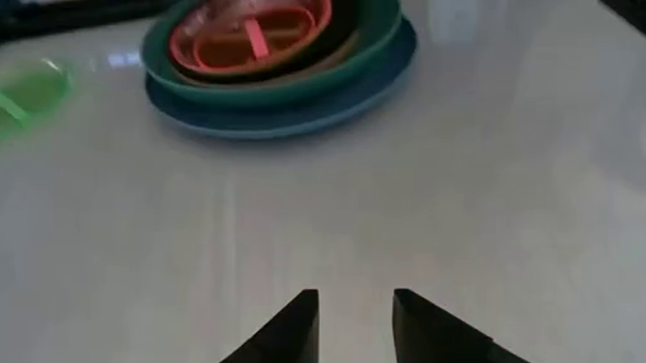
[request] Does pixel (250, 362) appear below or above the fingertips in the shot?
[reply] Below.
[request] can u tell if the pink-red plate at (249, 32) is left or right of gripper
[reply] Left.
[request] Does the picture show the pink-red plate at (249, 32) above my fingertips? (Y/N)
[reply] Y.
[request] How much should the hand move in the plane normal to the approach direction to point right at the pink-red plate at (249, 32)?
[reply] Left 0.076 metres; up 0.103 metres.
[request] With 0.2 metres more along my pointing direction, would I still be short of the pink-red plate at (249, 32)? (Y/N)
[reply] Y.
